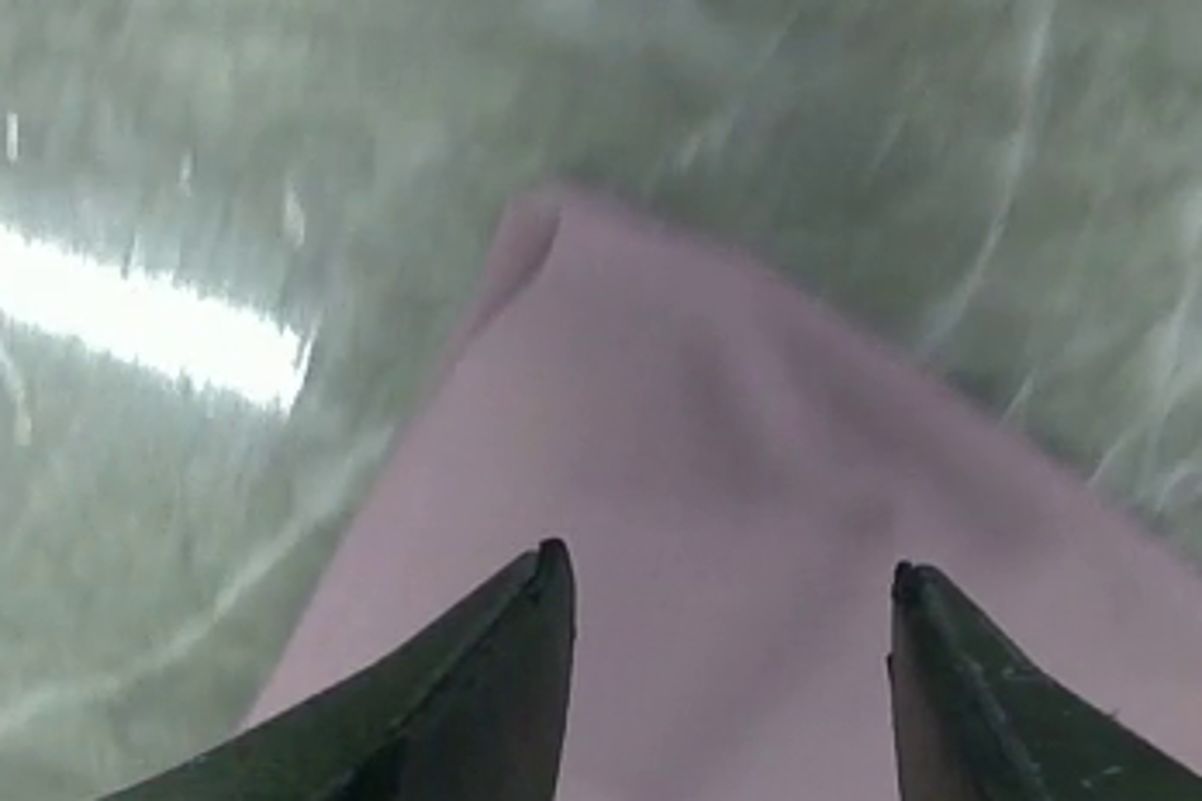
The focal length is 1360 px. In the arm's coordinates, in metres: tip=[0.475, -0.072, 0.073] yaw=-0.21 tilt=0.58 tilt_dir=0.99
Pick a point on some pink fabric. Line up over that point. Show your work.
Pink fabric: pixel (737, 460)
Spot straight below the gripper: (658, 417)
Gap right in the image: about 0.012 m
Gap up in the image: about -0.008 m
Image right, in the arm's axes = (cos(yaw), sin(yaw)) = (cos(-0.21), sin(-0.21)) = (0.978, -0.208)
Image up, in the arm's axes = (-sin(yaw), cos(yaw)) = (0.208, 0.978)
Move = gap right * image right + gap up * image up = 0.012 * (0.978, -0.208) + (-0.008) * (0.208, 0.978) = (0.010, -0.010) m
Goal = tip + move = (0.475, -0.072) + (0.010, -0.010) = (0.485, -0.082) m
Length of the move = sqrt(0.010^2 + (-0.010)^2) = 0.014 m
Already lined up (within 0.02 m)? 0.014 < 0.02, so yes
